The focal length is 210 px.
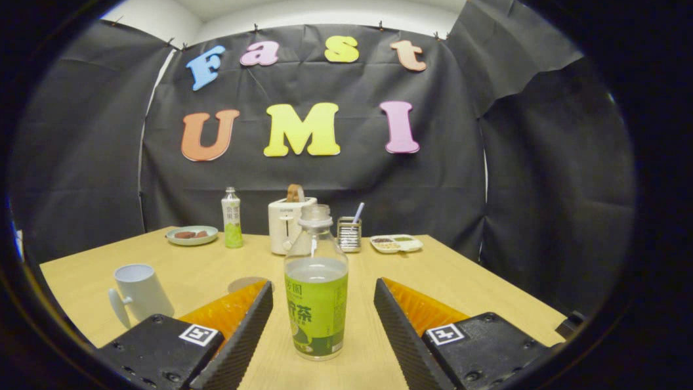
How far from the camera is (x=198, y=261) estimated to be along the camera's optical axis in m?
0.43

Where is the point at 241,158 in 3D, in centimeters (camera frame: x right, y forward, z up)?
(-44.6, 81.2, 18.1)

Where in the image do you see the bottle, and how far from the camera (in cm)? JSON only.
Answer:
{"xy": [316, 284], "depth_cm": 15.1}

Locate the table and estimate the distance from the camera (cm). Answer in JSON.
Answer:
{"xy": [477, 284], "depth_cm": 32.7}

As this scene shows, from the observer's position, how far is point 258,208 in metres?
0.82

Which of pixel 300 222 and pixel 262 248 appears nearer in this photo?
pixel 300 222

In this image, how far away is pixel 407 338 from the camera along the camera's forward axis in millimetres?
72

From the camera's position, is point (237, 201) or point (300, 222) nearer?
point (300, 222)

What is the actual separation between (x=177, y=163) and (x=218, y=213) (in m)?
0.37

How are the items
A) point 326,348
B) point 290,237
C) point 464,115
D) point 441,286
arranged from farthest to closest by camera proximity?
point 464,115
point 290,237
point 441,286
point 326,348

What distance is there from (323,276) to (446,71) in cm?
123.2

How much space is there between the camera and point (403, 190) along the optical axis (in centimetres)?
86.3

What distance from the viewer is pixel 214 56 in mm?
769

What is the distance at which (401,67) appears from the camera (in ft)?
2.84

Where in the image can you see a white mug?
(138, 292)

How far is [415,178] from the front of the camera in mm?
862

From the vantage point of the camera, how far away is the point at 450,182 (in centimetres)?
85.7

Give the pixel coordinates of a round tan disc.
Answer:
[245, 282]

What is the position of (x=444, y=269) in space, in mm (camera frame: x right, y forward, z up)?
(236, 431, -198)

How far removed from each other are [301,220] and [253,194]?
2.390 feet

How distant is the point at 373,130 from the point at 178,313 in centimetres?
92.6
